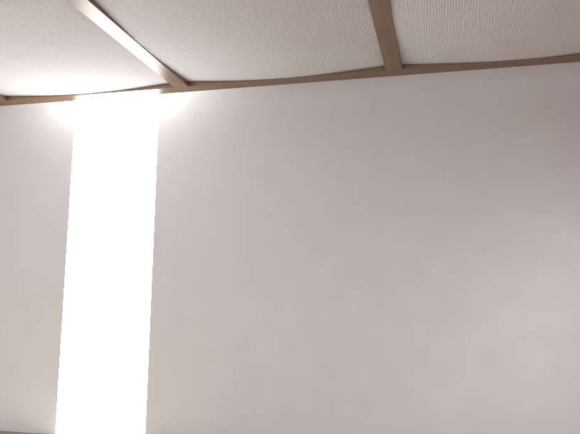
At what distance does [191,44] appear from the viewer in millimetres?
3416

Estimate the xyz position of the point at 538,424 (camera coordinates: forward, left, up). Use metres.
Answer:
(3.72, -1.47, -1.24)

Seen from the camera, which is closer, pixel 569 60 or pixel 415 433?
pixel 569 60

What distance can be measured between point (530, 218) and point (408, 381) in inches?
50.1

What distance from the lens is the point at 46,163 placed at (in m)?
4.79

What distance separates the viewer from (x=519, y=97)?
4014mm

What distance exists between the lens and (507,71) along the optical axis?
405 centimetres

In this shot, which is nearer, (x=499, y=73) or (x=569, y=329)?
(x=569, y=329)

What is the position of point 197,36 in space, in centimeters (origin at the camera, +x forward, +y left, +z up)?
(330, 49, 95)

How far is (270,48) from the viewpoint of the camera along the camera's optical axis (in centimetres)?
342

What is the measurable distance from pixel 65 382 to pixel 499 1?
383 cm

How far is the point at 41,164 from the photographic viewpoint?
4803mm

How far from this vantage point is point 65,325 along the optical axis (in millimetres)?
4617

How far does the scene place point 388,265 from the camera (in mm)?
4063

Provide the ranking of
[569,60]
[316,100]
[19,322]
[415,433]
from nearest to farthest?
[569,60] → [415,433] → [316,100] → [19,322]

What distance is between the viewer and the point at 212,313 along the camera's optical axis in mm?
4303

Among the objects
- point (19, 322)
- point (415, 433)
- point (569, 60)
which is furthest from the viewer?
point (19, 322)

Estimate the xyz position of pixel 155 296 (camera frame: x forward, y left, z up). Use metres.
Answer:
(4.42, 0.95, -0.57)

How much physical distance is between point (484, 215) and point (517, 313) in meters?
0.64

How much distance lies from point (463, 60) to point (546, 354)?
1.82 metres

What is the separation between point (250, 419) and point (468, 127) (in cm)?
239

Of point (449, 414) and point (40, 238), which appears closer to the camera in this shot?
point (449, 414)

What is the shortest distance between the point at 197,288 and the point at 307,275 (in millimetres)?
794
